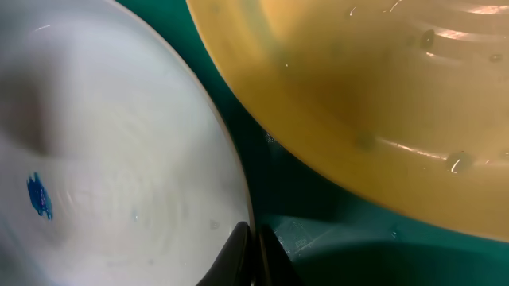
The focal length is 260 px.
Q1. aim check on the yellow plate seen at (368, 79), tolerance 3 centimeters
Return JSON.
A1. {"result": false}

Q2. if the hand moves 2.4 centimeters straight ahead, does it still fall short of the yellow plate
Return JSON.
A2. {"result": false}

